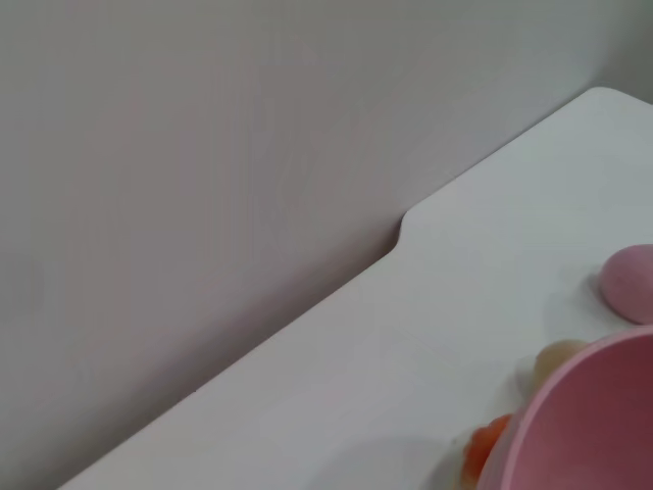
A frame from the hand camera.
Question: For this photo, is pixel <632, 283> or pixel <342, 418> closer to the camera?
Answer: pixel <342, 418>

Question: dist pixel <632, 283> to pixel <512, 131>? In meters, please. Leave out the unit.
Answer: 0.236

Question: What's the z-distance of pixel <67, 392> from the camera? In meters, please. Leave out the unit.
Answer: 0.351

Question: What distance is pixel <100, 27> from the camera at? In meters, please. Leave out the unit.
Answer: 0.249

Question: Estimate depth: pixel <512, 131>. In meters, please. Leave out the unit.
Answer: 0.647

